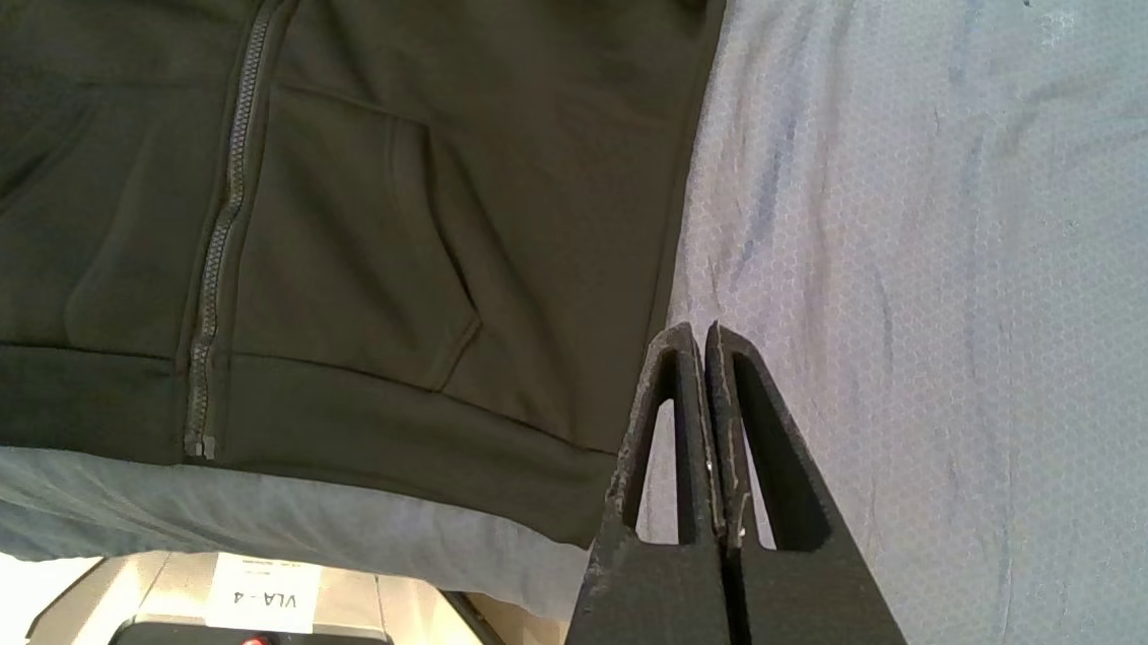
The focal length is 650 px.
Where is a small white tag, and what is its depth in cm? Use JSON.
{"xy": [263, 594], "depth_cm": 71.0}
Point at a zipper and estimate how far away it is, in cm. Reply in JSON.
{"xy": [200, 442], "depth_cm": 32.7}
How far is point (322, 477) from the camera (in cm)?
33.0
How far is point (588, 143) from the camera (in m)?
0.36
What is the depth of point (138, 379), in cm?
32.8
